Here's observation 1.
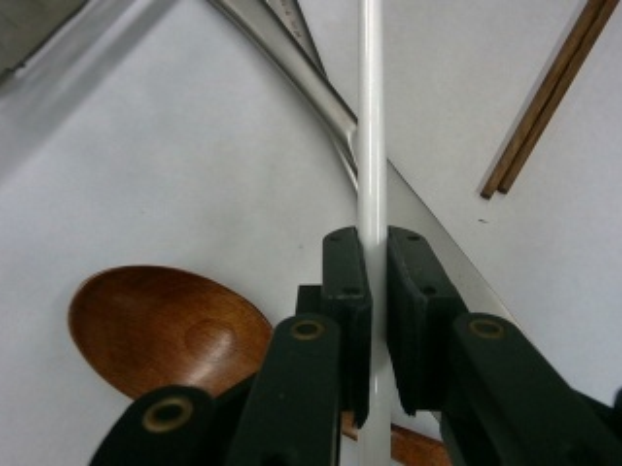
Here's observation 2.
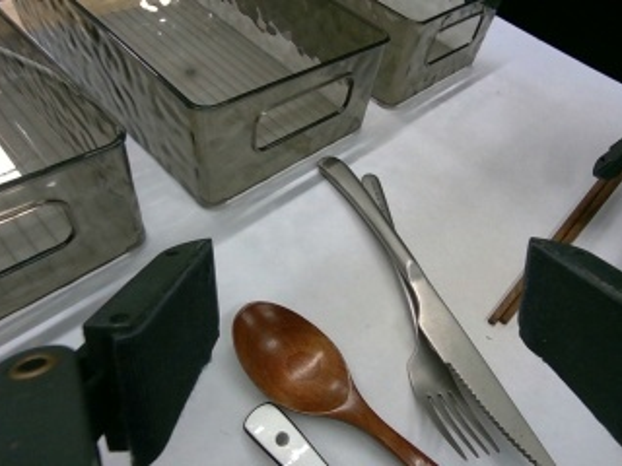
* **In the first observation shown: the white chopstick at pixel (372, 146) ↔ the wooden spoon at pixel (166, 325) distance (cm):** 8.8
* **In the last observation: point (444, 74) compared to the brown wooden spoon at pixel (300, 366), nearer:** brown wooden spoon at pixel (300, 366)
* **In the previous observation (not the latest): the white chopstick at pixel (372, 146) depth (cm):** 9.3
